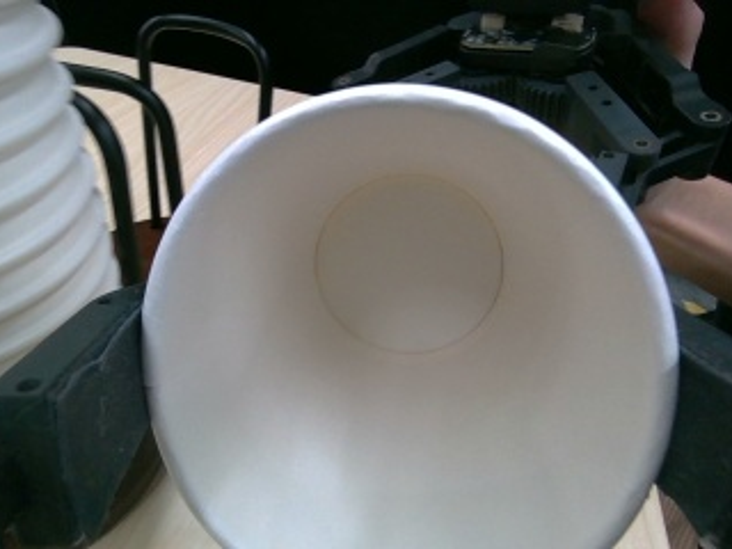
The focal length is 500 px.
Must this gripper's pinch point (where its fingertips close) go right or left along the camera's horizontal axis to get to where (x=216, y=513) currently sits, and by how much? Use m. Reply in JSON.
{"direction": "left", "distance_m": 0.024}

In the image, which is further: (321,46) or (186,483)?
(321,46)

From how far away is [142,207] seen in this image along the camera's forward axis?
321 millimetres

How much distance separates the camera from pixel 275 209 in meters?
0.09

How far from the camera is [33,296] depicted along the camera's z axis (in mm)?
111

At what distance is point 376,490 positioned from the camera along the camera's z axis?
0.304 feet

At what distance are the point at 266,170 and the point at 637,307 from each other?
0.189 feet

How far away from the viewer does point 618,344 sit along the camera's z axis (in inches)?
3.09

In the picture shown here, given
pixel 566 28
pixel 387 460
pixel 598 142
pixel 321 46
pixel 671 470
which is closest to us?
pixel 671 470

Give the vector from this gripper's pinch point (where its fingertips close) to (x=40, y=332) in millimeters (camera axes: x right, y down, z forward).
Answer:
(-81, 7, 3)

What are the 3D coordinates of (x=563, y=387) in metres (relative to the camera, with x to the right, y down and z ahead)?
(0.034, 0.020, 0.089)

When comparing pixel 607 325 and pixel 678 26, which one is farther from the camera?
pixel 678 26

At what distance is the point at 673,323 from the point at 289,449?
0.215 feet

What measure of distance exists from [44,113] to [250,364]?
0.07 metres

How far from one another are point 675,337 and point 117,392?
0.262 ft

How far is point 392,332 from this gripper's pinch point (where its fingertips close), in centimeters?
0.9

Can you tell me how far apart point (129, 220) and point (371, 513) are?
11.5 centimetres

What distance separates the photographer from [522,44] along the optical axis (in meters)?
0.18

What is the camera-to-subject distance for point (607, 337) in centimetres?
8.0

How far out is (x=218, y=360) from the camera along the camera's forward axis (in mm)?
87

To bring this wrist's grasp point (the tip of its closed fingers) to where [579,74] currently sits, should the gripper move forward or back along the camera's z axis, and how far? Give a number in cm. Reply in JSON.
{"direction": "forward", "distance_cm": 6.2}

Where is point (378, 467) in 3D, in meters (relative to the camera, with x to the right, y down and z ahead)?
(0.002, 0.037, 0.096)

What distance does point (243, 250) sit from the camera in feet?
0.28

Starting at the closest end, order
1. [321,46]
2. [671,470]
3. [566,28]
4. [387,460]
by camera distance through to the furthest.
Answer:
[671,470] < [387,460] < [566,28] < [321,46]

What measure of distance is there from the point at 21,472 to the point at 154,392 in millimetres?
22

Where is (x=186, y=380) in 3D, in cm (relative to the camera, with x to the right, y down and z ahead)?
(-3.0, 1.8, 8.1)

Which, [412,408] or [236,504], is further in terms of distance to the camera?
[412,408]
